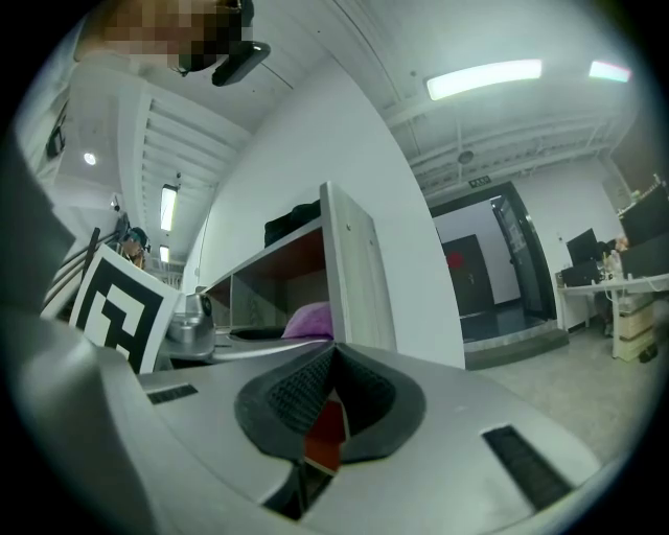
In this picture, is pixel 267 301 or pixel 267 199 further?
pixel 267 199

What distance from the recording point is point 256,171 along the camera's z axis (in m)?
0.746

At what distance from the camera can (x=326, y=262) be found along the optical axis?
0.478 ft

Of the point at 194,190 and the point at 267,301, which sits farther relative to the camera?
the point at 194,190

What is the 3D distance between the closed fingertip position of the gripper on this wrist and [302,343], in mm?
21

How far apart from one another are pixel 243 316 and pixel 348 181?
0.368 m

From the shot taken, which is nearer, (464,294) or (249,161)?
(249,161)

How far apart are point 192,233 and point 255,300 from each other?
344.4 cm

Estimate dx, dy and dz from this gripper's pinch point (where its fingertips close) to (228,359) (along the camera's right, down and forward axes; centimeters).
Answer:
(-5.5, 0.5, -3.3)

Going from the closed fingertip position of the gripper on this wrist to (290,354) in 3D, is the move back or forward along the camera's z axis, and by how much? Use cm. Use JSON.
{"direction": "back", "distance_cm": 2.3}

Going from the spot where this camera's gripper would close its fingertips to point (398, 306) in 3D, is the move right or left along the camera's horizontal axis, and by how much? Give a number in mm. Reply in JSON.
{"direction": "right", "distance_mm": 105}

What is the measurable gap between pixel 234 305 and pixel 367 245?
277 mm

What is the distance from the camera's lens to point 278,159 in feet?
1.954

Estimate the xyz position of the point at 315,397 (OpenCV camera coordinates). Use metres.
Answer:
(-0.011, 0.080, 0.075)

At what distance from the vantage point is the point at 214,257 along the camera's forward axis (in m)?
0.949

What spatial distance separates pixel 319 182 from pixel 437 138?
2070 mm

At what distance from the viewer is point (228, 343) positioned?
0.093 m

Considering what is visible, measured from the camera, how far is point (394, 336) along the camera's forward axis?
21.6 cm

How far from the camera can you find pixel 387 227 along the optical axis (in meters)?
0.259

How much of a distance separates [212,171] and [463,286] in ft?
15.030

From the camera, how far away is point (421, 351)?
0.628ft

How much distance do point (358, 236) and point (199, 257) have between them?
206.1 centimetres

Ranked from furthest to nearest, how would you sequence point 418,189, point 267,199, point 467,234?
point 467,234
point 267,199
point 418,189

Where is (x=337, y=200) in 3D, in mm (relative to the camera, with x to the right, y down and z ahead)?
(3, -71, 173)

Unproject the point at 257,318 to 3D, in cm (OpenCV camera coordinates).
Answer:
(-16.7, 12.2, 31.2)

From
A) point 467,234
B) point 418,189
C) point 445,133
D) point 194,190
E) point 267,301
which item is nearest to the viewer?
point 418,189

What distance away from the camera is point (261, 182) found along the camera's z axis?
0.649 metres
